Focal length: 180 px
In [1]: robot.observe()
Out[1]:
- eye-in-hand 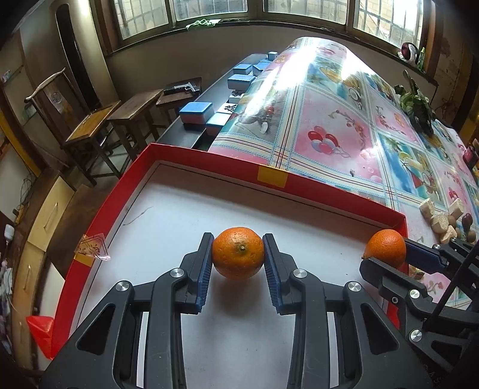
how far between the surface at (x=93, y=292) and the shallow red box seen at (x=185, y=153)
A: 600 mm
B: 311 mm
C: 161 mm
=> C
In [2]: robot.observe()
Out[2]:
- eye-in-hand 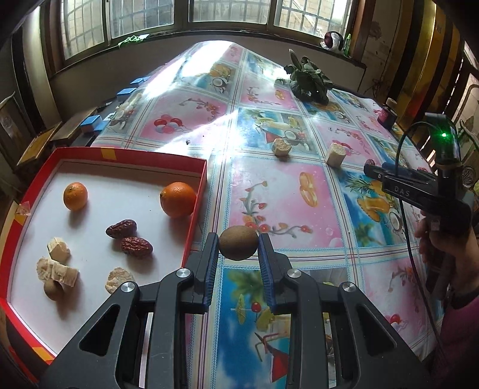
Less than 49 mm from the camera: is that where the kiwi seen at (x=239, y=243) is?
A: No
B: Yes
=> A
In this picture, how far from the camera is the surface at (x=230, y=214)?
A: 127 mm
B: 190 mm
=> B
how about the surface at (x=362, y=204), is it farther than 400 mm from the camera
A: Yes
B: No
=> B
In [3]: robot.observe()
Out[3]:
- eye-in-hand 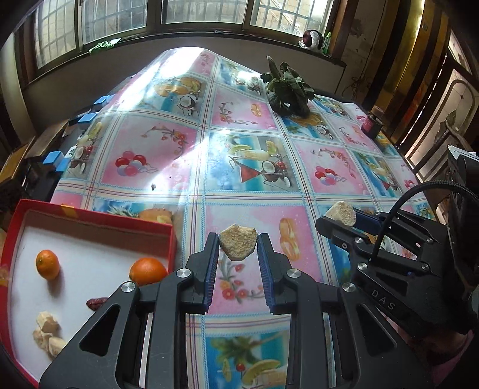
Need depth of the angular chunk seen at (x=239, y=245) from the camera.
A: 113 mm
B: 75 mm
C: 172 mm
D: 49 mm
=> A
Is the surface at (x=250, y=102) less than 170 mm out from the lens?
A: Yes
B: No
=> B
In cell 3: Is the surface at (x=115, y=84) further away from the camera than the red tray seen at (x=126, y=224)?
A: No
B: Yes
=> B
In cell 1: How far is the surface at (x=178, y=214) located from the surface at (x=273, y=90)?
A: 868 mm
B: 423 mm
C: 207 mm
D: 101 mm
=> C
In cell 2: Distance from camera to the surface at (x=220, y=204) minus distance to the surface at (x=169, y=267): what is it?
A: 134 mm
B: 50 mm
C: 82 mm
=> B
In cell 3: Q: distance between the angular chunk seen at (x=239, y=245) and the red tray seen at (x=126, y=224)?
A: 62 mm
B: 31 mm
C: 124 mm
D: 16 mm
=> C
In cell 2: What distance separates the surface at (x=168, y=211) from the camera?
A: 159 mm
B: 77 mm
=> A
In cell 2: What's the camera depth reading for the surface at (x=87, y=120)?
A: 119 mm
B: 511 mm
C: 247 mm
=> C
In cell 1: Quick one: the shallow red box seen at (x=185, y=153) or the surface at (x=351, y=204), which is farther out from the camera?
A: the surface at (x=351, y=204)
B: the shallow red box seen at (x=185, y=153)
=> B
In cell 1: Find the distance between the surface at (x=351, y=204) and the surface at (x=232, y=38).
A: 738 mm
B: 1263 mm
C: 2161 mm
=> B
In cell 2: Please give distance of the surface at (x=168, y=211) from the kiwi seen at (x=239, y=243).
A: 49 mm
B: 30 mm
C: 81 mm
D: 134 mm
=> C
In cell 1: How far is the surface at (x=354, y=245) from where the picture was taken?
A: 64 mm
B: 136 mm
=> B
